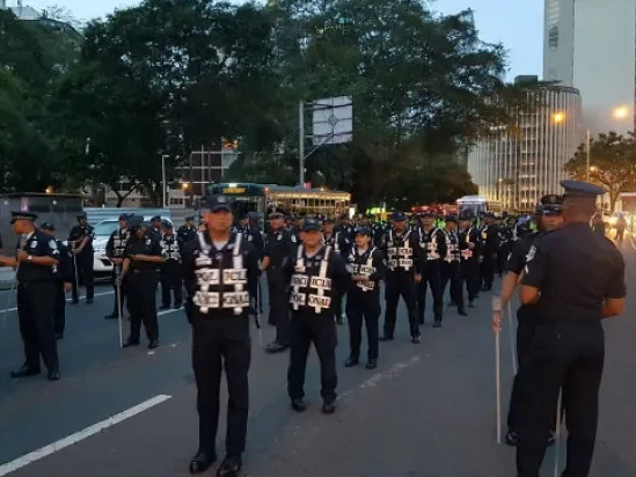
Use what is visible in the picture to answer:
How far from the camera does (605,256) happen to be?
4414mm

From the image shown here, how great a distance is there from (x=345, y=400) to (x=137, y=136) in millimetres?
33740

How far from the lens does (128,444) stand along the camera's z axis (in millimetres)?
5719

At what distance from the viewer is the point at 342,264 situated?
23.4 ft

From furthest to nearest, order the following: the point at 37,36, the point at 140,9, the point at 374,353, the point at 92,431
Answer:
the point at 37,36 > the point at 140,9 > the point at 374,353 > the point at 92,431

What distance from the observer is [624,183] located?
6620 cm

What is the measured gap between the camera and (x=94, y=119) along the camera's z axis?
3887cm

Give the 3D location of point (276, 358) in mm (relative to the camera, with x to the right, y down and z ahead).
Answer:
(-552, 1581, 9312)

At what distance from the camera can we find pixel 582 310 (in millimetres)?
4377

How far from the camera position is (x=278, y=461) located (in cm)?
541

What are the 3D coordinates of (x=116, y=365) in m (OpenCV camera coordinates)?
(-2.53, 1.59, 8.80)

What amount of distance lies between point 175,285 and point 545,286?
35.0ft

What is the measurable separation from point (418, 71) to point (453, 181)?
34611 mm

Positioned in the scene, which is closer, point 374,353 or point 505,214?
point 374,353

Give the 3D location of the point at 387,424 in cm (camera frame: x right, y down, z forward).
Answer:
(63, 168, 639)

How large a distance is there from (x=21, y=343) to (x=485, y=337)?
6993 mm

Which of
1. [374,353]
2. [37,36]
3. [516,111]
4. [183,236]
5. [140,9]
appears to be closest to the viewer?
[374,353]

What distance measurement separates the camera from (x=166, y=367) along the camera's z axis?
8.63m

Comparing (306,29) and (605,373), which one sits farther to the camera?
(306,29)

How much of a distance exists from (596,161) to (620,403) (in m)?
64.4

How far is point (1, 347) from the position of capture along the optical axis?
9.84m

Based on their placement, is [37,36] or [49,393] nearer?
[49,393]

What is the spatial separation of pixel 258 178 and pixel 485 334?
3794 cm
